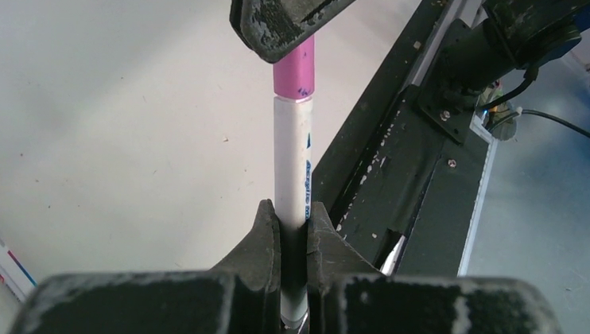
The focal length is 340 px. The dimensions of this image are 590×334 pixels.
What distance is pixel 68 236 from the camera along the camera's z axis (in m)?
0.196

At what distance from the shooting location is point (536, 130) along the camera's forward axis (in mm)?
454

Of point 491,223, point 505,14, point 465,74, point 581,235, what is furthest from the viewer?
point 581,235

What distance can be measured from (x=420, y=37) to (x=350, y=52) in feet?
0.416

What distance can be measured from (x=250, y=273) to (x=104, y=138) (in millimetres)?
193

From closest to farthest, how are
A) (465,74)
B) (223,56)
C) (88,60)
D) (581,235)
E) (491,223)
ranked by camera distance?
1. (88,60)
2. (223,56)
3. (491,223)
4. (465,74)
5. (581,235)

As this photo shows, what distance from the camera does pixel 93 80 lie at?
0.234m

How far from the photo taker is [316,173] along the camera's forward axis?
0.298 m

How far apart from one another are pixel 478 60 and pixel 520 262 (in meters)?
0.213

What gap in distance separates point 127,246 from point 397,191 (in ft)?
0.726

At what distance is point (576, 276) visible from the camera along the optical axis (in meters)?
0.373

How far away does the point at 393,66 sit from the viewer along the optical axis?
381 millimetres

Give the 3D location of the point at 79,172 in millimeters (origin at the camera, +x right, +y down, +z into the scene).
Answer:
(-132, 3, 211)

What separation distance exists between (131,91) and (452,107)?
1.048ft

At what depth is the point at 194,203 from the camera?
0.232 meters

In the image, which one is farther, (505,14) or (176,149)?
(505,14)

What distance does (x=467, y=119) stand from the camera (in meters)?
0.380

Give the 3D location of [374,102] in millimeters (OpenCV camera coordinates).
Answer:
(83, -66, 352)

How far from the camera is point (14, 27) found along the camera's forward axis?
226 mm

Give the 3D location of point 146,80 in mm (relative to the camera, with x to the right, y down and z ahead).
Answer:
(-108, -63, 250)

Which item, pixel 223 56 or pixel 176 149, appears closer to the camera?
pixel 176 149

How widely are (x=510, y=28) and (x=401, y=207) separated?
195mm

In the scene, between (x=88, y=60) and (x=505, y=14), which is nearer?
(x=88, y=60)
